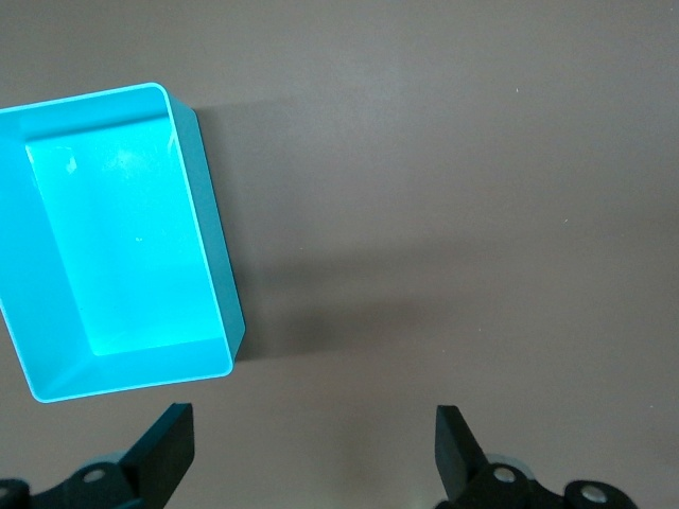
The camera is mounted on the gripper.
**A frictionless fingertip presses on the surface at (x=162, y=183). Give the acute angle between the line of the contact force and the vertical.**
About 0°.

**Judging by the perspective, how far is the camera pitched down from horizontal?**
About 78°.

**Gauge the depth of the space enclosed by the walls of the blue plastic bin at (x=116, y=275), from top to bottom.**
About 10.5cm.

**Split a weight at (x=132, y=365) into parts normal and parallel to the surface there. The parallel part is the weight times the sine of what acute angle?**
About 90°.

